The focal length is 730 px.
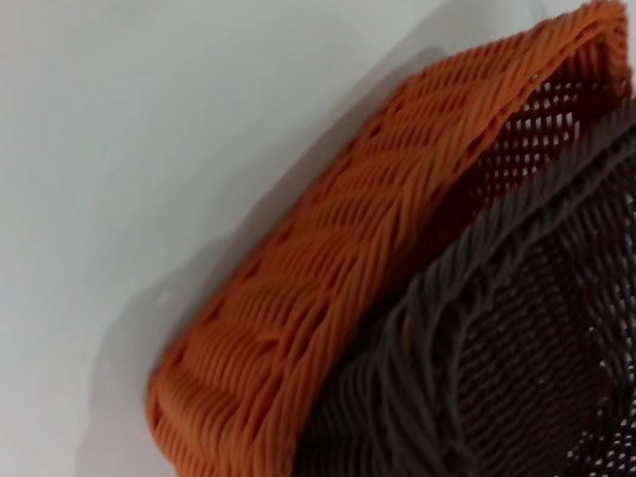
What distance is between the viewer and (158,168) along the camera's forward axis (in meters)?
0.240

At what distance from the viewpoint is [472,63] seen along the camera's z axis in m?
0.290

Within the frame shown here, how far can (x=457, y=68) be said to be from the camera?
0.973ft

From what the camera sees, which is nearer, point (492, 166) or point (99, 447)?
point (99, 447)

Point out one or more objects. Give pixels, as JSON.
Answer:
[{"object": "brown basket", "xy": [522, 380]}]

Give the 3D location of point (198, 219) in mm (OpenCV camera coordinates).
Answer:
(-43, -7, 260)

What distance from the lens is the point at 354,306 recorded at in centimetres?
21.5

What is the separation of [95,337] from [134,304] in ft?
0.056

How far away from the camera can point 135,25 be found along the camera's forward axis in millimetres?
220

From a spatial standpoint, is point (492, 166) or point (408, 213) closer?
point (408, 213)

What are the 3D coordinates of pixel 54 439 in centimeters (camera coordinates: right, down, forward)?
(-8.5, 6.5, 23.6)

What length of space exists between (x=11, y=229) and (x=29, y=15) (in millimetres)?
59

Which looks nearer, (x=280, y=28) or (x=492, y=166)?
(x=280, y=28)

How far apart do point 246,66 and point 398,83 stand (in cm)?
9.5

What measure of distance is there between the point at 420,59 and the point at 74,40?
0.179 meters

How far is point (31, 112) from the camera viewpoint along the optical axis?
0.666 ft

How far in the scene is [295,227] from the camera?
276 mm

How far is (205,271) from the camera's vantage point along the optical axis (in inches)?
10.59
